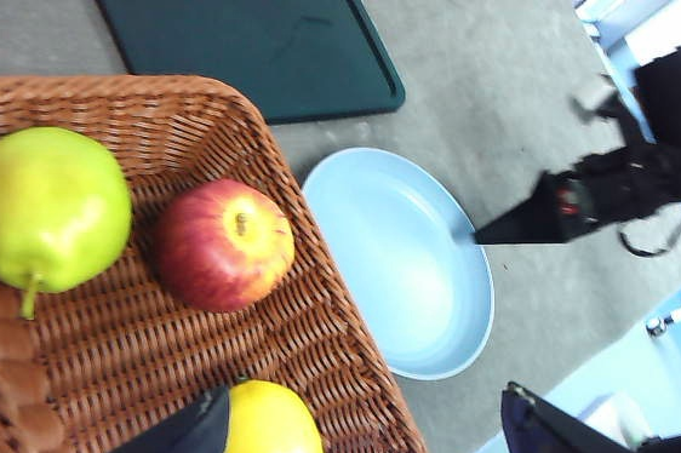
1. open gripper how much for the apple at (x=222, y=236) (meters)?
0.076
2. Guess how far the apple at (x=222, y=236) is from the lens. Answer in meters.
0.285
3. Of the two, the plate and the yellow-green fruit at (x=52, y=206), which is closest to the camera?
yellow-green fruit
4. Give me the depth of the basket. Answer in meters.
0.297
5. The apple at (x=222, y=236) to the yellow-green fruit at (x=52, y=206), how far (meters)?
0.076
